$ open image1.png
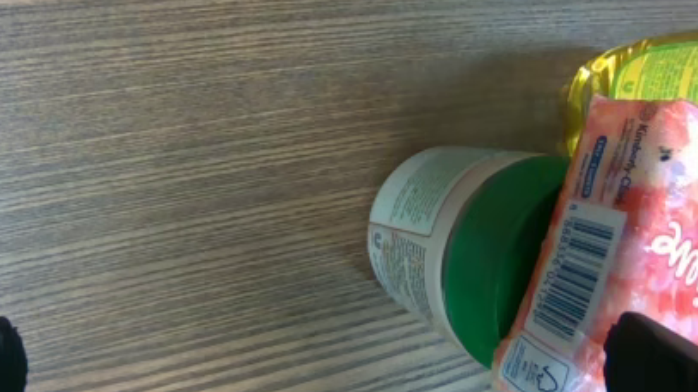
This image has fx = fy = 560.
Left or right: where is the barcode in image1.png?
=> Right
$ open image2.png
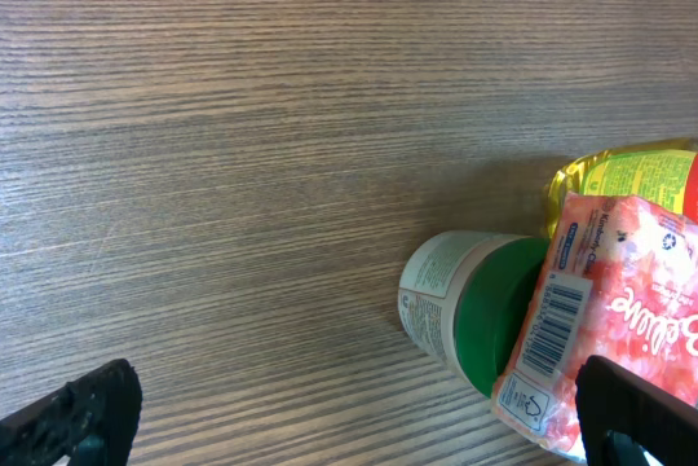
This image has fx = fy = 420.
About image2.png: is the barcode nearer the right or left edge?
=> Right
